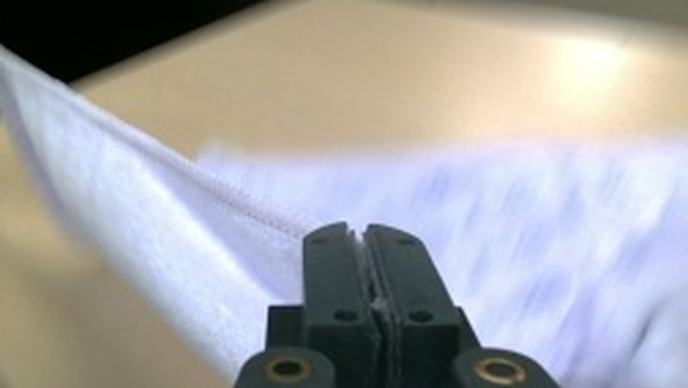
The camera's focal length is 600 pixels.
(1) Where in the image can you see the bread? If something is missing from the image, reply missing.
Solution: missing
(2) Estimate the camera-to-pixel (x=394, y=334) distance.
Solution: 3.1 inches
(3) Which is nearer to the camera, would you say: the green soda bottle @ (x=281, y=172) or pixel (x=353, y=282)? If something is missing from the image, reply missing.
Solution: missing
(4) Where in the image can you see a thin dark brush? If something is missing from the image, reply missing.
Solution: missing
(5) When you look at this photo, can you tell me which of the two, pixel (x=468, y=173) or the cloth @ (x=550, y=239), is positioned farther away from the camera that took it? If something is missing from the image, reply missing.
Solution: Pixel (x=468, y=173)
